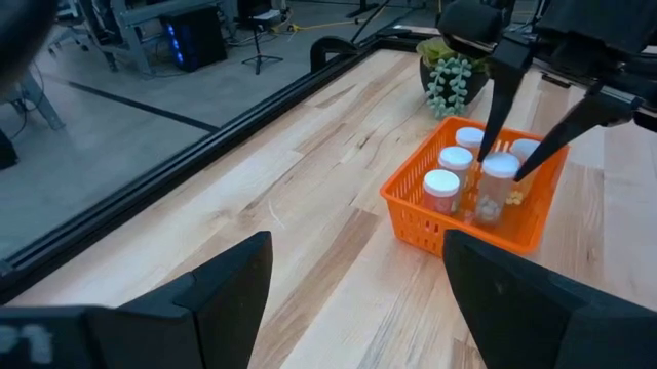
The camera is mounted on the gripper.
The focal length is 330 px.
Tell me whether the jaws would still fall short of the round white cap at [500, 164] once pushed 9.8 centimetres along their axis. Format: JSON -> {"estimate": true}
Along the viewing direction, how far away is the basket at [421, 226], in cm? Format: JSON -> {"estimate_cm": 25.6}
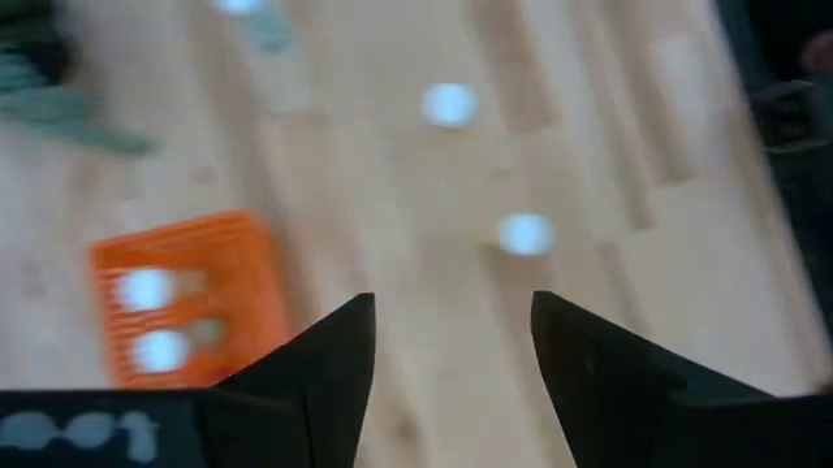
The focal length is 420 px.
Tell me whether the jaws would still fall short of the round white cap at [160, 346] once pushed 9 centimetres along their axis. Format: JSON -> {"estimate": true}
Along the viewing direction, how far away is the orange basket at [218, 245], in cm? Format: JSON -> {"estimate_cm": 31.7}
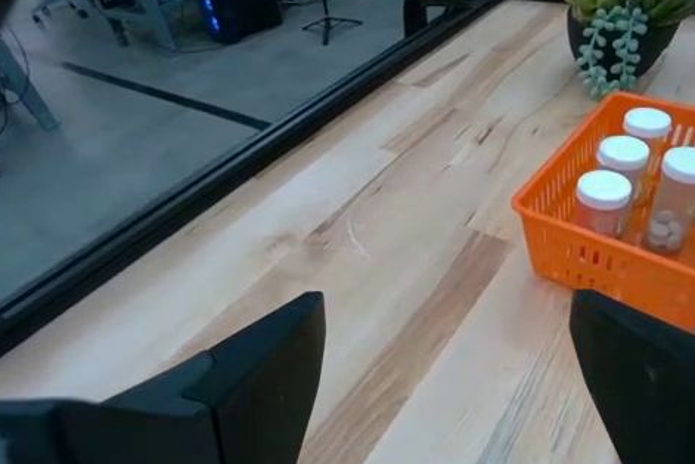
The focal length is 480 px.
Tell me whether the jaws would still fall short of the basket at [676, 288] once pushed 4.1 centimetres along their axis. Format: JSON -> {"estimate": true}
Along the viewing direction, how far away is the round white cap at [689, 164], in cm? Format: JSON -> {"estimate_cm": 25.2}
